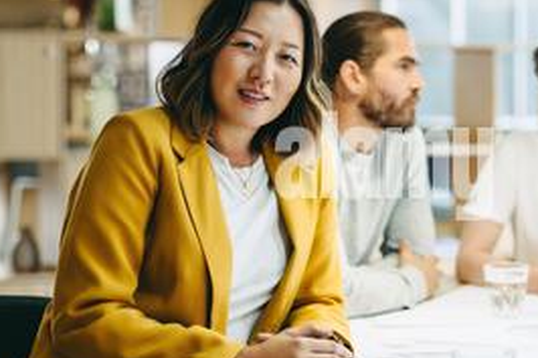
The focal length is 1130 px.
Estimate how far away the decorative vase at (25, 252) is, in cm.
402.7
